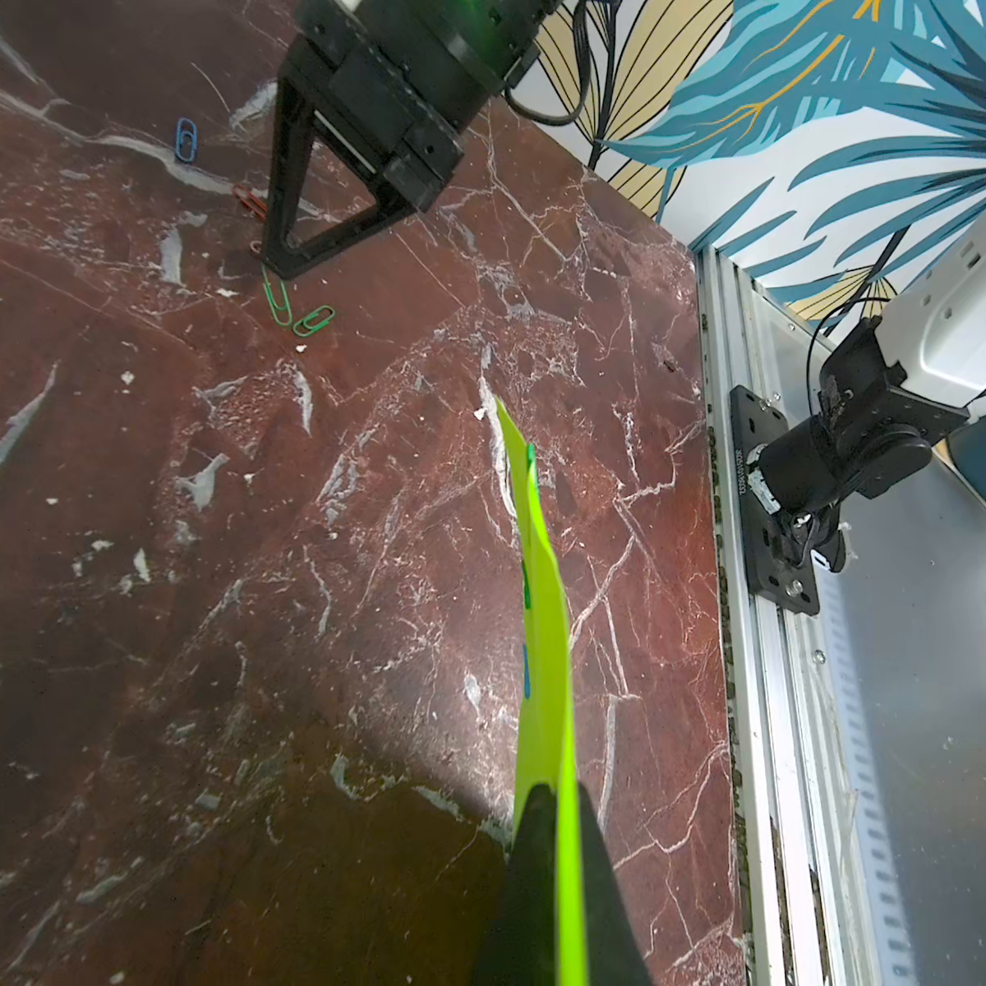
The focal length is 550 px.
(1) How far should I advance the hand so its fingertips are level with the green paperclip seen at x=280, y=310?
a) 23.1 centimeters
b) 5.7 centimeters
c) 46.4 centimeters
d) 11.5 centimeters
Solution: a)
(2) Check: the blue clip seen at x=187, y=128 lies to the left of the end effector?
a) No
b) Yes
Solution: b)
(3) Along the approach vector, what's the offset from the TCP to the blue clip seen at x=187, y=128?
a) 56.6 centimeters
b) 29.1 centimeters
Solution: b)
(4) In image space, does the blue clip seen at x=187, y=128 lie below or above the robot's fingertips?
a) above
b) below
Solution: a)
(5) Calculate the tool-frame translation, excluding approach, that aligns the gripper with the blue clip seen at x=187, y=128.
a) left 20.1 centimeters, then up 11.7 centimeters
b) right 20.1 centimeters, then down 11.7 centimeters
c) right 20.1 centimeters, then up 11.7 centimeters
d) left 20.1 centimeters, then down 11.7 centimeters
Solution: a)
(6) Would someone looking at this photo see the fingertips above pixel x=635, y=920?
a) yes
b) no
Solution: a)
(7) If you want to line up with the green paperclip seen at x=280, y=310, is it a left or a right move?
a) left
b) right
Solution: a)
